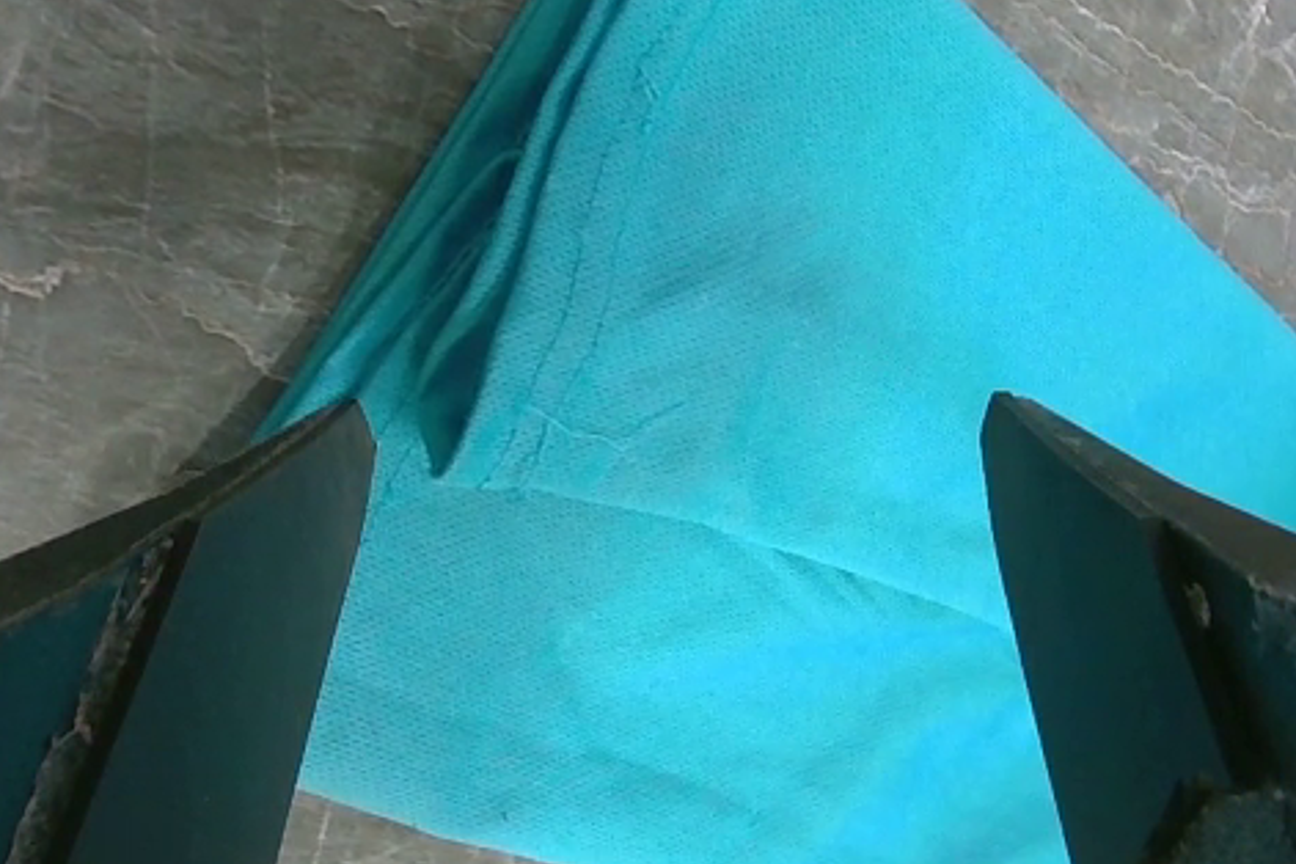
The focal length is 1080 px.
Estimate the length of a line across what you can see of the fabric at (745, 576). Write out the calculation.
Physical size: about 20.4 cm
Endpoints: (485, 844), (1132, 179)
Apparent size = sqrt((1132 - 485)^2 + (844 - 179)^2) = 928 px
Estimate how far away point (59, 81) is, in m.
0.15
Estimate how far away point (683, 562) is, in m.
0.23
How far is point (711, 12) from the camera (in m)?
0.18
